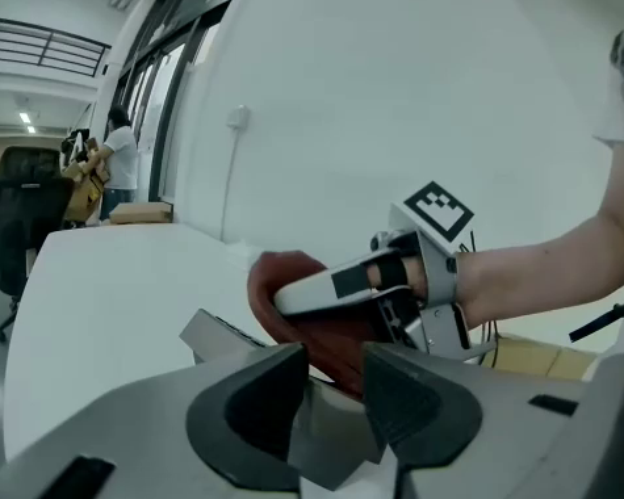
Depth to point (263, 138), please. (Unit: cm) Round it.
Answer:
67 centimetres
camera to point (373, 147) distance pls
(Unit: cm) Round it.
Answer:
51 centimetres
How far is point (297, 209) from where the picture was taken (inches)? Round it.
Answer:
25 inches
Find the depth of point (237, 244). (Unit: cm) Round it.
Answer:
54 centimetres
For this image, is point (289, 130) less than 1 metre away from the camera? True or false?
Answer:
true
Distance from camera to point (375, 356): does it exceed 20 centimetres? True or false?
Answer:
false
